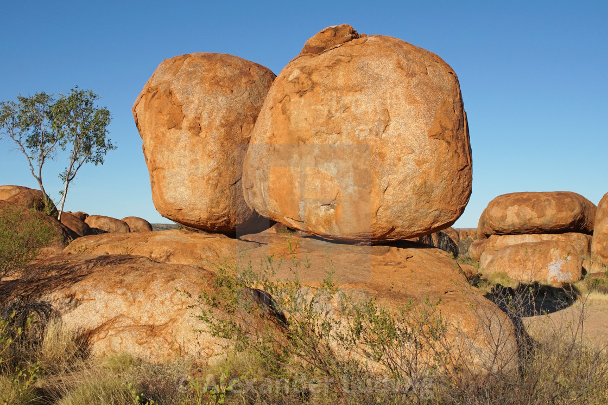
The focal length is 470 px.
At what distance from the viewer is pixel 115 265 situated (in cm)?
518

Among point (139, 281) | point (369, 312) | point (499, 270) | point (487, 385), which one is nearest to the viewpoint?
point (487, 385)

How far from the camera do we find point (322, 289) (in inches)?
167

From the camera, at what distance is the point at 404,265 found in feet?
17.7

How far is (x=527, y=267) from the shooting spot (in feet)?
36.2

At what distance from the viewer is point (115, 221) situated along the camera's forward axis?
18.9 metres

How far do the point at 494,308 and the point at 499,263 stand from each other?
8.10m

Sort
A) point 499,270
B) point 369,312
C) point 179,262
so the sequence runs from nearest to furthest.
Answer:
point 369,312 < point 179,262 < point 499,270

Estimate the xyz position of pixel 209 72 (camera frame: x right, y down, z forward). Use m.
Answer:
(-1.31, -1.82, 6.52)

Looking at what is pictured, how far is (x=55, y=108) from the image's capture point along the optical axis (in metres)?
19.5

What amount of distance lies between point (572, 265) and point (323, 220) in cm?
854

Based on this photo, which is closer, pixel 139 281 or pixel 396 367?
pixel 396 367

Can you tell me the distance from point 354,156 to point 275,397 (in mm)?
2463

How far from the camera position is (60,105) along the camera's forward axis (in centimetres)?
1953

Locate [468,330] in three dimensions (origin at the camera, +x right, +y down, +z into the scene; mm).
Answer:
(1446, 1124, 4098)

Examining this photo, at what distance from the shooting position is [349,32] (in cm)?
550

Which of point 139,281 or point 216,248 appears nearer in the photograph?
point 139,281

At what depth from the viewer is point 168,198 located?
6.60 metres

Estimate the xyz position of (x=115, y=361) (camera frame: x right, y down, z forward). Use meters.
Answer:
(-1.68, 1.42, 4.16)

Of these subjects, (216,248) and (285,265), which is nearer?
(285,265)

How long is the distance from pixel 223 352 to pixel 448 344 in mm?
1860

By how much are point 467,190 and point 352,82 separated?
173 cm

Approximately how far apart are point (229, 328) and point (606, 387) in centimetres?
308
